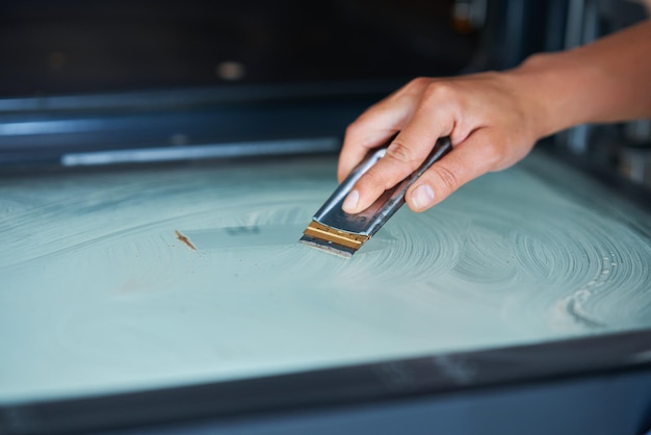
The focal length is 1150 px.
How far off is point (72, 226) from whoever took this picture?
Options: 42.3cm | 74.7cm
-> 74.7cm
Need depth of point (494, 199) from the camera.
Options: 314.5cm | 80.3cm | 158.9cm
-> 80.3cm
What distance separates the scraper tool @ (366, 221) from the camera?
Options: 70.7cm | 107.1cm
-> 70.7cm
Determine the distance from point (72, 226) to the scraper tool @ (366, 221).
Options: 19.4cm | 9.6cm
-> 19.4cm
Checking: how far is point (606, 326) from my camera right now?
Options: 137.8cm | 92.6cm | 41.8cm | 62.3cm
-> 62.3cm
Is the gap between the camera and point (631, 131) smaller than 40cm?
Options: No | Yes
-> No
